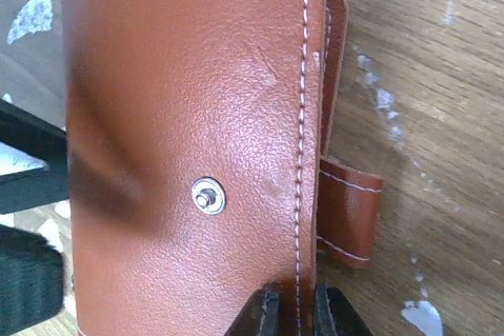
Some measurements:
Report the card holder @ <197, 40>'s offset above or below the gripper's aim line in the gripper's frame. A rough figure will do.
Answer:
up 59 millimetres
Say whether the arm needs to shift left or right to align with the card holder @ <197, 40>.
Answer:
left
